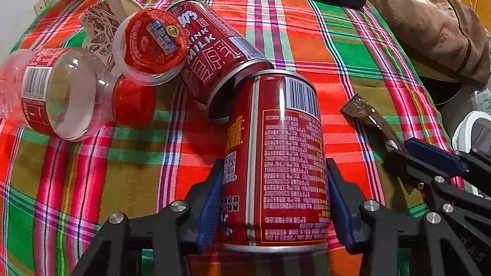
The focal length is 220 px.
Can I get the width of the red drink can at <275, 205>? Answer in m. The red drink can at <275, 205>: about 0.045 m.
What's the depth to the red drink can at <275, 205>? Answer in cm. 7.4 cm from the camera.
